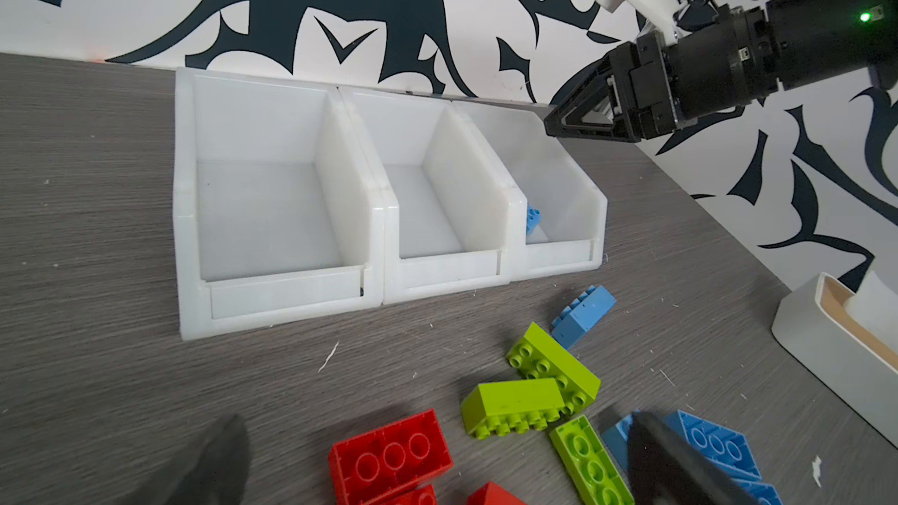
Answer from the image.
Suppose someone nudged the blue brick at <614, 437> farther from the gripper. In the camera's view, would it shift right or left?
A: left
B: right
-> B
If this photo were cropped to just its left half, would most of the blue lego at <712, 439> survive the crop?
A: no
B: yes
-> A
